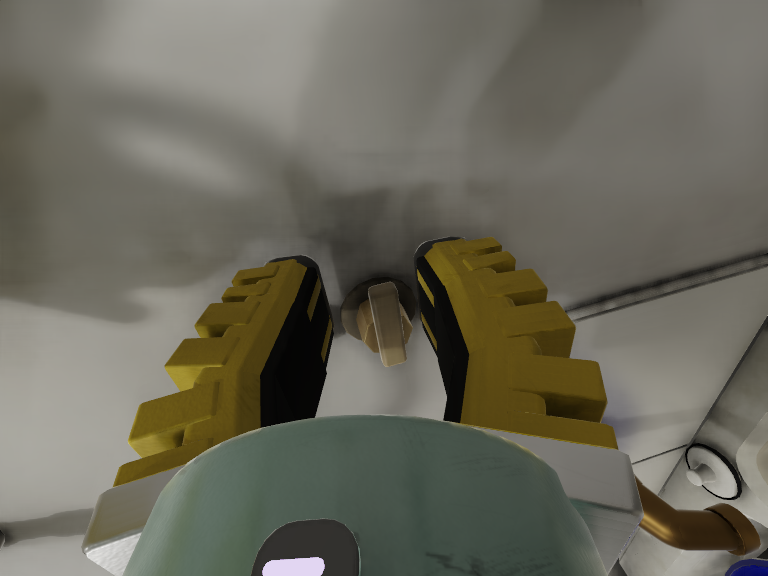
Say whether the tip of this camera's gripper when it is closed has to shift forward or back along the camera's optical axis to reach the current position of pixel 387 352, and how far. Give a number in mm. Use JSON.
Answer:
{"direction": "forward", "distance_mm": 24}

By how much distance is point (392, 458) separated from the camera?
0.134 feet

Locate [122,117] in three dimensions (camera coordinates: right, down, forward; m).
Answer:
(-0.073, -0.047, 0.103)

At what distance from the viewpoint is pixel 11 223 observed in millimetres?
111

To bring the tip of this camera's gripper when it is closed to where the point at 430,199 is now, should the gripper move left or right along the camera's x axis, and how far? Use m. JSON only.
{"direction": "right", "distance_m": 0.021}

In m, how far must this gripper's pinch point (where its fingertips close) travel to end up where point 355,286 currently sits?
0.037

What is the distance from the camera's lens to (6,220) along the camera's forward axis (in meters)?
0.110

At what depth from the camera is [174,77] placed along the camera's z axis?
0.101 metres

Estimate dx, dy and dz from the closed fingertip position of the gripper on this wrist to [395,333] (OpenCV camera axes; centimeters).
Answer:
(0.8, 1.1, 2.0)

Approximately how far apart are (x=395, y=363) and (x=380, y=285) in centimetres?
3.5

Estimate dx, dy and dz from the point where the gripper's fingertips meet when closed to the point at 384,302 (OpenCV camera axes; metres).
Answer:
(0.004, -0.001, 0.010)

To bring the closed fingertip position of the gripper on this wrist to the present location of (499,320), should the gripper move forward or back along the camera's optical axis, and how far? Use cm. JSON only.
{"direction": "back", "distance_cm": 3.8}

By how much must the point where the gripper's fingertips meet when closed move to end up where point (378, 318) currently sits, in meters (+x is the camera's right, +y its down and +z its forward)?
(0.002, 0.005, 0.014)

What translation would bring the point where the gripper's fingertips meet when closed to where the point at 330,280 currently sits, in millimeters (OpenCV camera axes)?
(-18, -9, 31)

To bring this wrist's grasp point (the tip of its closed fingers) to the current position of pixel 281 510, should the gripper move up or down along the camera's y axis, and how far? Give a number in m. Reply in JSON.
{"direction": "down", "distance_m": 0.016}

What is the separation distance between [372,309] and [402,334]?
1.7 centimetres

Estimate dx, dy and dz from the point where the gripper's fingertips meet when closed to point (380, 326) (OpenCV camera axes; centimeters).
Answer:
(0.2, 0.8, 1.6)

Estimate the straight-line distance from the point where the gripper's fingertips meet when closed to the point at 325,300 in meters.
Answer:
0.018

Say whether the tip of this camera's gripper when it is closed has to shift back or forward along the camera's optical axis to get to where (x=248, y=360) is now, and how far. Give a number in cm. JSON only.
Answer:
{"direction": "back", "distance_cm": 3.6}
